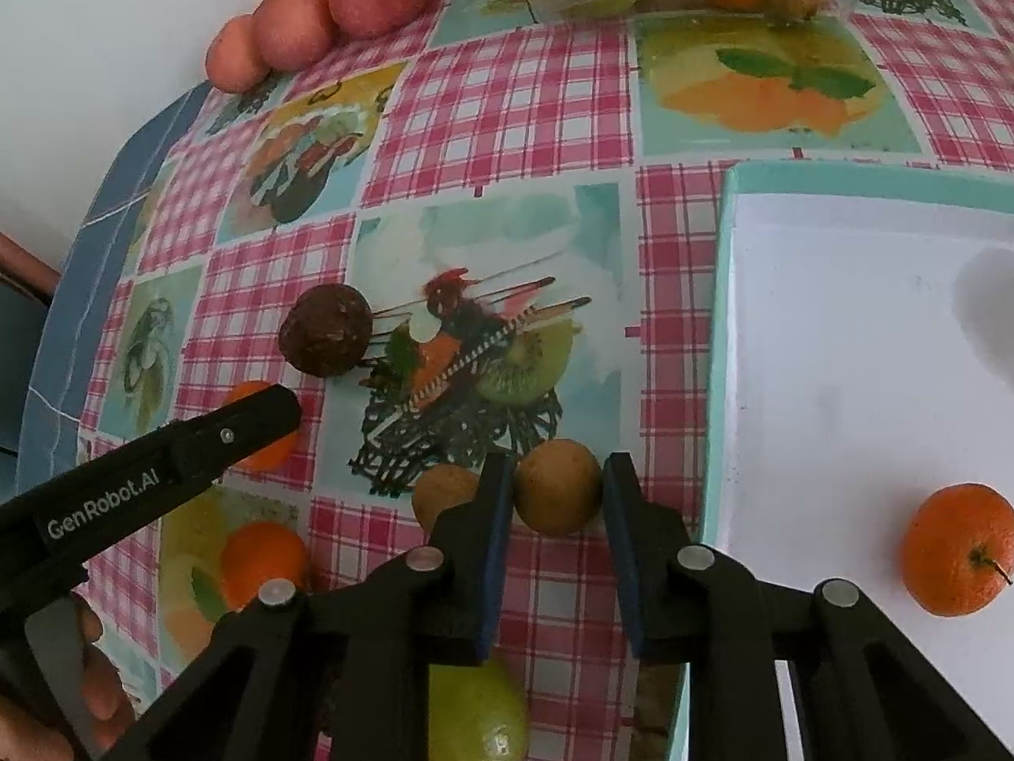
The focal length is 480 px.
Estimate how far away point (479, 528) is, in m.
0.088
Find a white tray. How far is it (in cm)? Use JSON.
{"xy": [915, 330], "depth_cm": 12.2}
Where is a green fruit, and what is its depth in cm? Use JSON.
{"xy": [477, 714], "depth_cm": 9.7}
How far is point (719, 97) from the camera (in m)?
0.170
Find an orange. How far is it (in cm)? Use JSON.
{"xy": [259, 554], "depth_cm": 13.0}
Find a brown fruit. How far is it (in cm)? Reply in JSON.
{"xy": [560, 476], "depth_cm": 11.3}
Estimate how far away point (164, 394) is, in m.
0.215
